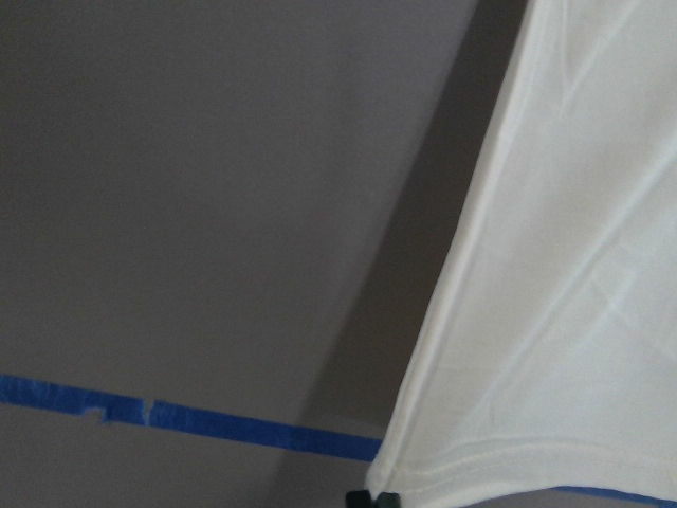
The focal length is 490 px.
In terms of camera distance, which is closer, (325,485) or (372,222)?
(372,222)

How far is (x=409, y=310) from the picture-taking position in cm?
17.7

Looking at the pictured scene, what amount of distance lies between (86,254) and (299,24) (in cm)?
9.7

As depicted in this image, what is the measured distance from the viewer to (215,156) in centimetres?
15.4

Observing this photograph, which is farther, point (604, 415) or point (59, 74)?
point (604, 415)

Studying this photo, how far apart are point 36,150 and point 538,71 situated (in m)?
0.162

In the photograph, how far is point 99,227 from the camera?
153 mm

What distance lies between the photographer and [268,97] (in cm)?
15.3

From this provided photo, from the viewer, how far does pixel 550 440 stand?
0.702 feet

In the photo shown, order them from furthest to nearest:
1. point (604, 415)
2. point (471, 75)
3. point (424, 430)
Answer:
point (604, 415), point (424, 430), point (471, 75)

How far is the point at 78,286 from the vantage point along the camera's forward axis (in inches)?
6.15

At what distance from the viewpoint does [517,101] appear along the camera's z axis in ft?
0.550

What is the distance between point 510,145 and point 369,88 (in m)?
0.054

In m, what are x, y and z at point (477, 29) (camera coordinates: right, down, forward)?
(0.045, -0.074, 0.159)

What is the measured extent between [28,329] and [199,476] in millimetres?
78

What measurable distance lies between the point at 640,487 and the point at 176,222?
247 mm

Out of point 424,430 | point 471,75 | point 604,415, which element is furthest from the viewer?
point 604,415

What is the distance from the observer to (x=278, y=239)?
0.163 m

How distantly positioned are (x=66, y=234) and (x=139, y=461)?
0.274ft

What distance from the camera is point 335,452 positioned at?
0.187 meters

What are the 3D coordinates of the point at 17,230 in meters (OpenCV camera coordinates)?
(-0.097, -0.008, 0.149)

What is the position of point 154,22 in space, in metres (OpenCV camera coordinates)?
(-0.053, -0.068, 0.142)
